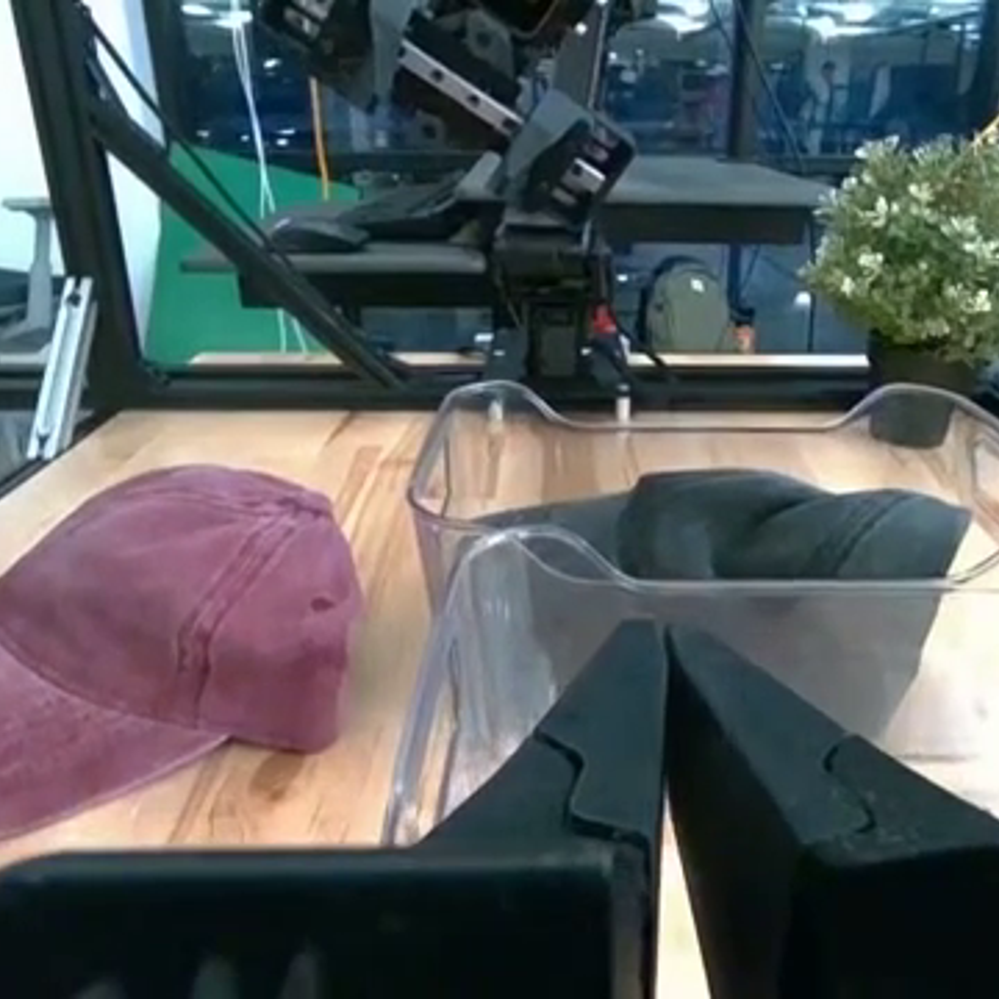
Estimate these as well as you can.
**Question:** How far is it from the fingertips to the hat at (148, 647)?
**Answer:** 30.4 cm.

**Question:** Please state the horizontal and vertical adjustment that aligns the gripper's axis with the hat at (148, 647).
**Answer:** Left by 18.3 cm, down by 12.0 cm.

